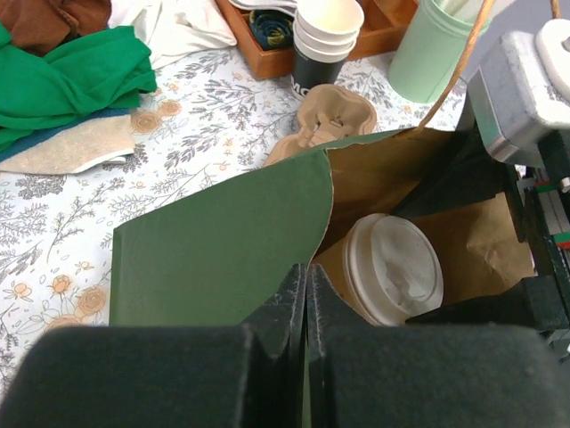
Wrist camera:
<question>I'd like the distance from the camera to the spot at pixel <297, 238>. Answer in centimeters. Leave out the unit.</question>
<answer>15.3</answer>
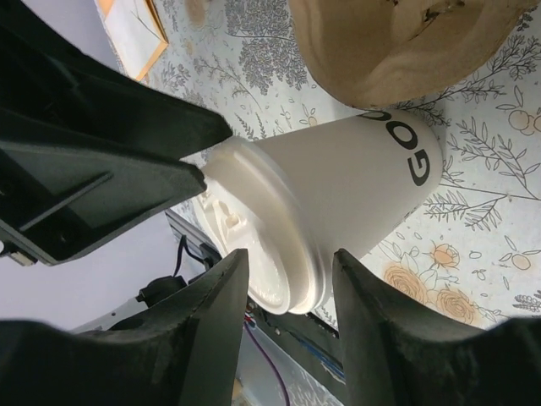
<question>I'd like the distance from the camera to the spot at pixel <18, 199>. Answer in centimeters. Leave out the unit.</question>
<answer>15.6</answer>
